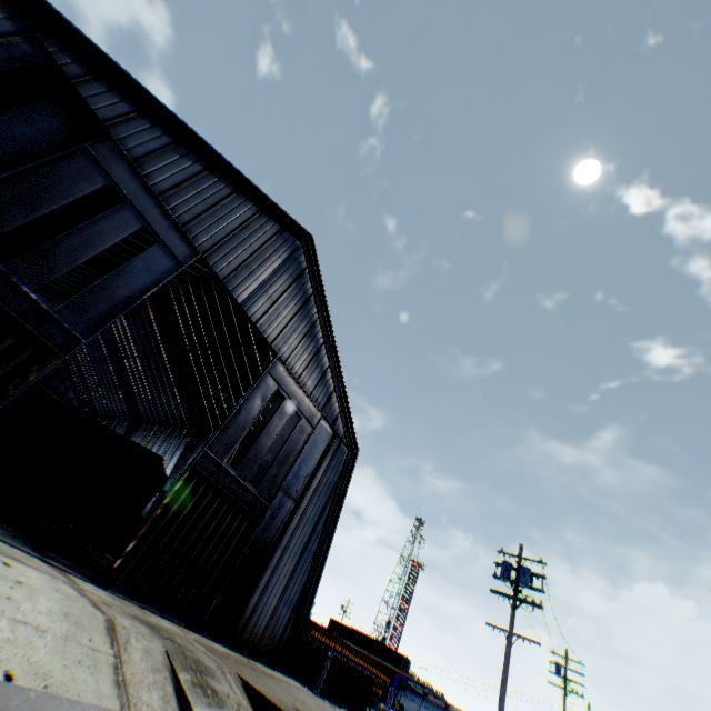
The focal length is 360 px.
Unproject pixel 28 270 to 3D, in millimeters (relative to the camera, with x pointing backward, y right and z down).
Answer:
(-10195, -9383, -2437)

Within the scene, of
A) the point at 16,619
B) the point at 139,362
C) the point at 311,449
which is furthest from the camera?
the point at 139,362

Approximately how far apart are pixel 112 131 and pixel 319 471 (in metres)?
17.2

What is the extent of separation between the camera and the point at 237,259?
1608cm

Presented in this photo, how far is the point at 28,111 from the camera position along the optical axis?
10.9 metres

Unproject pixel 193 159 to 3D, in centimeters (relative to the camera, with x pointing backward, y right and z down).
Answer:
(-1464, -666, -808)

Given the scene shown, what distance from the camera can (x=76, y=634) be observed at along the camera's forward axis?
687cm

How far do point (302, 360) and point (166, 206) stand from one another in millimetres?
9263

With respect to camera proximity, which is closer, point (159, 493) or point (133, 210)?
point (133, 210)

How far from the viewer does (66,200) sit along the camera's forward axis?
11.0 meters

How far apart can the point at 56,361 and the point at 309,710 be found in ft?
43.9

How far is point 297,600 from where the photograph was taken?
58.8ft

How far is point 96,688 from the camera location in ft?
20.4

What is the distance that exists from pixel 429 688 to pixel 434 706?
39.2 ft

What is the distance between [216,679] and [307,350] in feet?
44.0

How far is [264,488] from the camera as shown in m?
16.5

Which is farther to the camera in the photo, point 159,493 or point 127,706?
point 159,493

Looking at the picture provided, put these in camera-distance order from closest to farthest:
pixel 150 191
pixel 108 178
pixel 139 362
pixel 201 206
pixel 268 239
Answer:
1. pixel 108 178
2. pixel 150 191
3. pixel 201 206
4. pixel 268 239
5. pixel 139 362

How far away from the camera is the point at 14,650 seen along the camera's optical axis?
5.63 meters

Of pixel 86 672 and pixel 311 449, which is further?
pixel 311 449

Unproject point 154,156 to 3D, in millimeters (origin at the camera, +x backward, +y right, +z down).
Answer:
(-13383, -7549, -7507)

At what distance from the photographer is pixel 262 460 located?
16.6m

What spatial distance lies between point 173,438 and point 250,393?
23131mm
